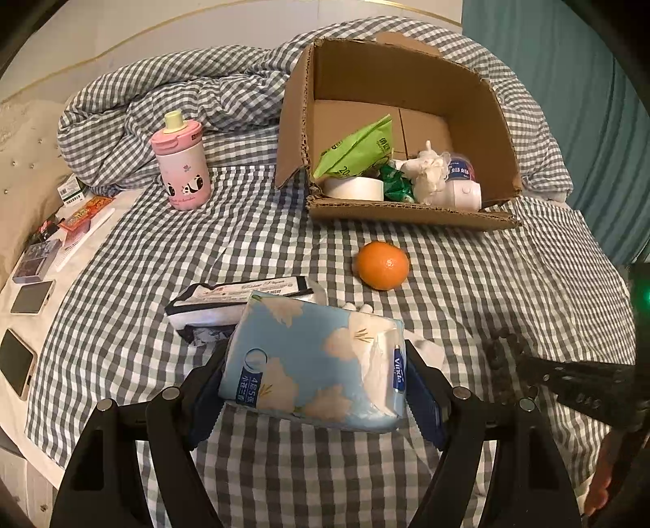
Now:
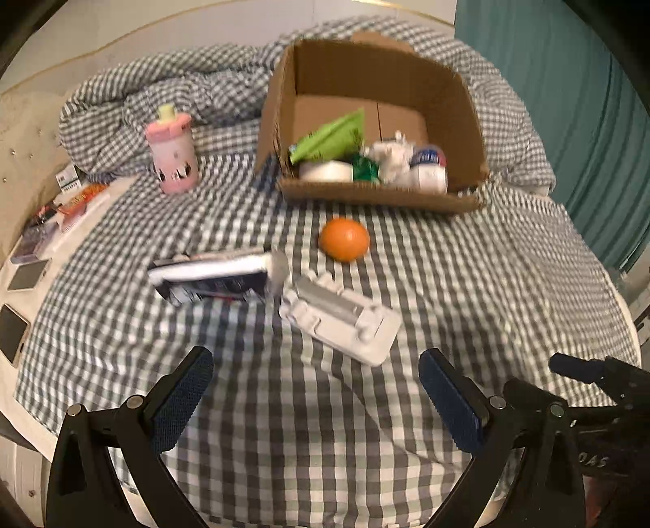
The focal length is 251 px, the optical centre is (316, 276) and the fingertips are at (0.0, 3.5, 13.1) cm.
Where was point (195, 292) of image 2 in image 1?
[222, 332]
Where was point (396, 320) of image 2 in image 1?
[439, 354]
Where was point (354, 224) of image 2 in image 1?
[390, 247]
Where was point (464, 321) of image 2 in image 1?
[501, 348]
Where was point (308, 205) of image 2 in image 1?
[335, 224]
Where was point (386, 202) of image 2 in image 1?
[417, 221]
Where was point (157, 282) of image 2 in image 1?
[178, 327]
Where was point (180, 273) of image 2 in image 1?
[206, 318]
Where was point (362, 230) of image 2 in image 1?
[399, 254]
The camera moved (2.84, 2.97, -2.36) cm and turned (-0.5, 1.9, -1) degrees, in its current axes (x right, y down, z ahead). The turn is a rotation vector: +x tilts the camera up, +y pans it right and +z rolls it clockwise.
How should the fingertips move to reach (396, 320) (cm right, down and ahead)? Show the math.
Match in image 1: (439, 354)
Lens distortion: too large to triangulate
Depth ≈ 22.8 cm
Right of the camera ≈ 7.6 cm
Down from the camera ≈ 4.2 cm
From the fingertips = (right, down, depth) − fingertips = (7.6, 4.2, 22.8) − (0.0, 3.5, 13.1) = (7.6, 0.7, 9.7) cm
Is that point where the fingertips would close? no
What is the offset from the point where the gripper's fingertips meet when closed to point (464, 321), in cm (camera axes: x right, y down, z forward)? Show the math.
Match in image 1: (501, 348)
Lens distortion: too large to triangulate
Depth ≈ 24.2 cm
Right of the camera ≈ 16.5 cm
Down from the camera ≈ 5.0 cm
From the fingertips = (right, down, depth) − fingertips = (16.5, 5.0, 24.2) − (0.0, 3.5, 13.1) = (16.5, 1.5, 11.1) cm
Is that point where the fingertips would close? no
